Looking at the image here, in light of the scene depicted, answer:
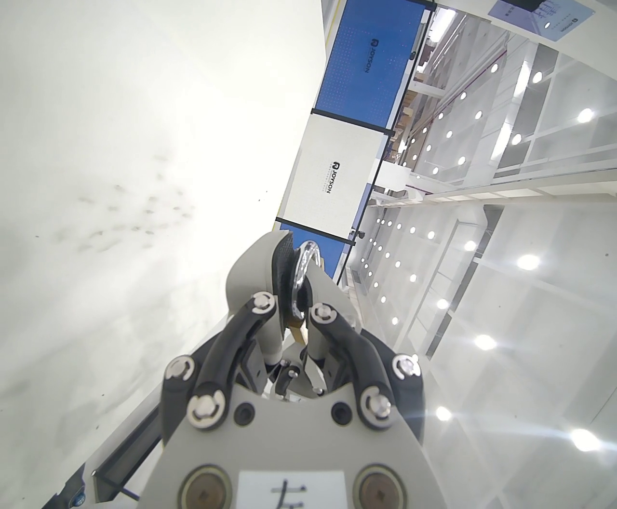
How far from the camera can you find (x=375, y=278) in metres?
11.31

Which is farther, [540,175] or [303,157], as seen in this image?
[540,175]

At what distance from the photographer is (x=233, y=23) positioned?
0.18m

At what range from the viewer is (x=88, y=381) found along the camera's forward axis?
0.573ft

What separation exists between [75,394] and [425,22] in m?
3.78

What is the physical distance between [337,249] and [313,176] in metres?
1.03

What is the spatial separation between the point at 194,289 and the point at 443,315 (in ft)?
33.17

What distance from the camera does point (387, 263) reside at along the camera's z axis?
36.279ft

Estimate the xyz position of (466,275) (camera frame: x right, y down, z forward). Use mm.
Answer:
(6063, 776, 8144)

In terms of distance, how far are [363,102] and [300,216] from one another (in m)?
1.57

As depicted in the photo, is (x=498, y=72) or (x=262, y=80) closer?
(x=262, y=80)

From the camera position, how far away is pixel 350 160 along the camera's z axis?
2882mm

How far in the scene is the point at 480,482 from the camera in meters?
5.59

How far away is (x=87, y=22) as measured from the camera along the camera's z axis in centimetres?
8.7

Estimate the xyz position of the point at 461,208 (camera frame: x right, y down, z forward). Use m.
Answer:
(6.283, -1.772, 8.720)

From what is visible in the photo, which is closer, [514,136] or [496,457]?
[496,457]

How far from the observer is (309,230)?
321.1 cm

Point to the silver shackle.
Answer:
(301, 271)
